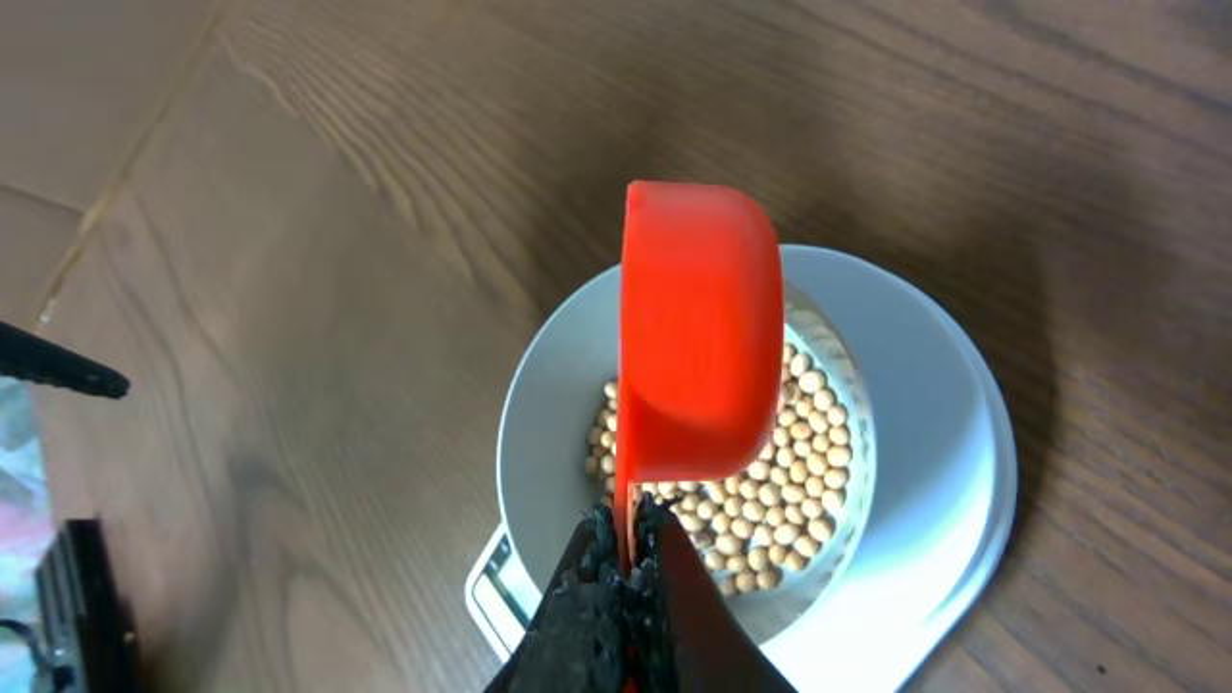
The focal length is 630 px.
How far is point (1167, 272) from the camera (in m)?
0.197
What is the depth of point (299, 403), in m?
0.424
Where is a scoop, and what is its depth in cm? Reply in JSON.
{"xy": [699, 260], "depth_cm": 10.2}
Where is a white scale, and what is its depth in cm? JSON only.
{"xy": [867, 634], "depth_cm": 18.5}
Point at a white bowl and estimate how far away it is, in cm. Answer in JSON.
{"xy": [549, 491], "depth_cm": 21.8}
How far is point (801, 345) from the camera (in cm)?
20.5
